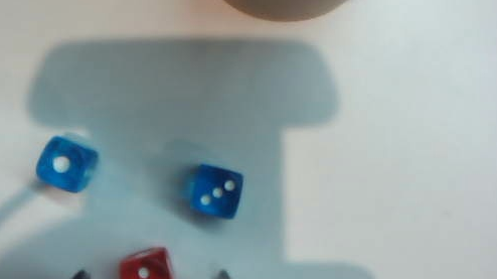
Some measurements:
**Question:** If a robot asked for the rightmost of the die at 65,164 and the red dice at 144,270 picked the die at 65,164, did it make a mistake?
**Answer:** yes

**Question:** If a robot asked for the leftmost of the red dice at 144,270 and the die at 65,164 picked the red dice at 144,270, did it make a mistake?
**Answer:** yes

